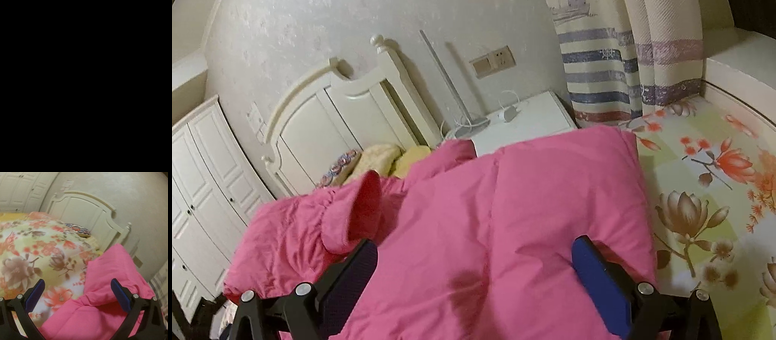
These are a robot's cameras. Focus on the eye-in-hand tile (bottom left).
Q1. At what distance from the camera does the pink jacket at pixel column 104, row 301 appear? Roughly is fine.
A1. 0.12m.

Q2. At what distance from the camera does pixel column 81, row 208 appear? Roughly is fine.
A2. 1.06m.

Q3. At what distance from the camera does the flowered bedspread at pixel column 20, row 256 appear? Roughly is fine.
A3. 0.14m.

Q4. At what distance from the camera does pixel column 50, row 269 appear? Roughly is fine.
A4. 0.19m.

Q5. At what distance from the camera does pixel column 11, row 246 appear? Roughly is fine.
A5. 0.14m.

